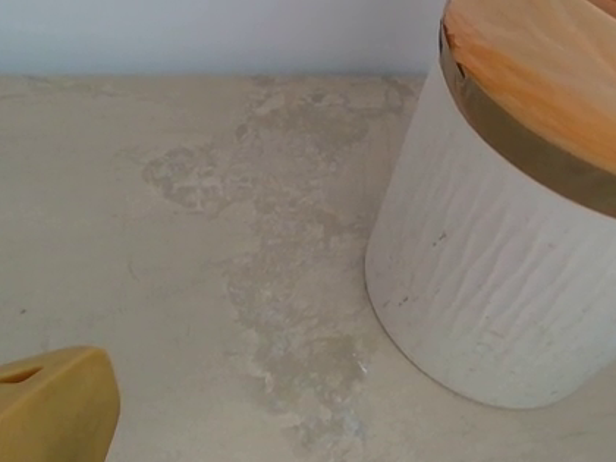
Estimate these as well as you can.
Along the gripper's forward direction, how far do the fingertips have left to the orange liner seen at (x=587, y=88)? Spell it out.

one hundred eighty-three millimetres

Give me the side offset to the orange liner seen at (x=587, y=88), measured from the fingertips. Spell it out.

right: eighty-nine millimetres

